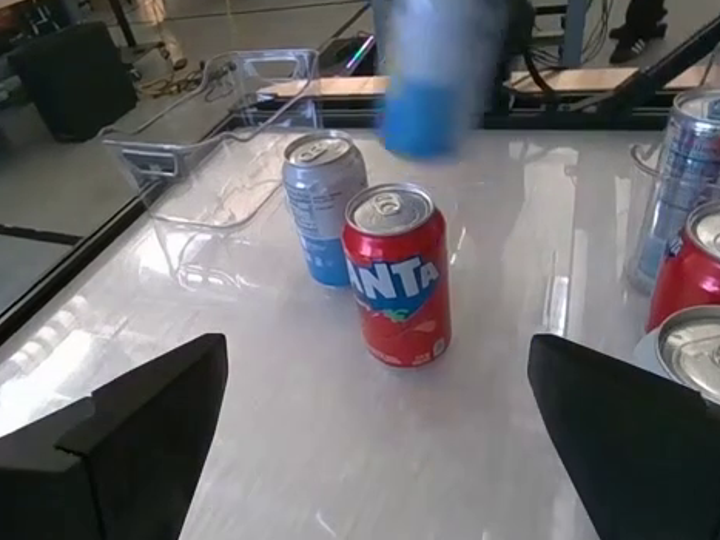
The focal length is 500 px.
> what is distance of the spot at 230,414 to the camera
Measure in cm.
About 35.3 centimetres from the camera.
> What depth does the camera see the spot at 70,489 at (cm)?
Estimated at 5.3 centimetres.
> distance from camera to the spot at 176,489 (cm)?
The camera is 8.1 centimetres from the spot at 176,489.
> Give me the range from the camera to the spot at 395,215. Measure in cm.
30.0 centimetres from the camera.
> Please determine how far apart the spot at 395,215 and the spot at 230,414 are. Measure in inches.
The distance is about 7.3 inches.
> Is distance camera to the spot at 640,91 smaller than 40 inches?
yep
